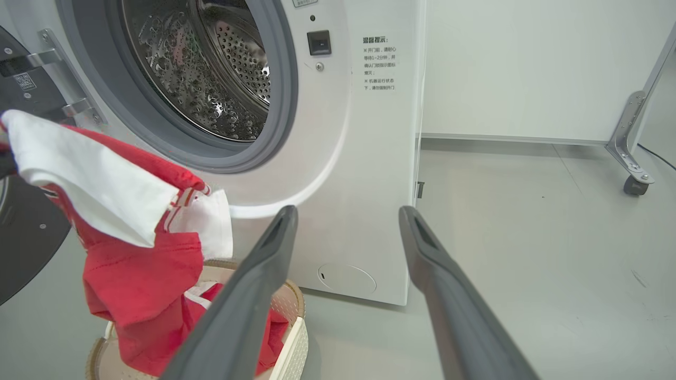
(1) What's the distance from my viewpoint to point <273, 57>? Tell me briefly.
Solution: Point <273, 57> sits 24.2 cm from the camera.
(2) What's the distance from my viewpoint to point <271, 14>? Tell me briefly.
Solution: Point <271, 14> sits 22.3 cm from the camera.
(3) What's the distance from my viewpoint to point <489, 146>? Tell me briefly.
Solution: Point <489, 146> sits 86.5 cm from the camera.
